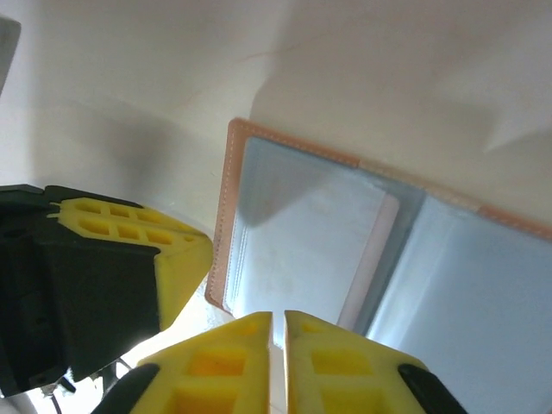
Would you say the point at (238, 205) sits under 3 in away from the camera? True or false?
False.
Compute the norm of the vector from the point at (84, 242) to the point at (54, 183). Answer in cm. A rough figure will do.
18
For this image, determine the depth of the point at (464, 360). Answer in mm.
122
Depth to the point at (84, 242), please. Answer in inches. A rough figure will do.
4
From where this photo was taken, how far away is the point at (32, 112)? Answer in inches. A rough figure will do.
10
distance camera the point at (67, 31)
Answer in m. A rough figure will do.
0.19
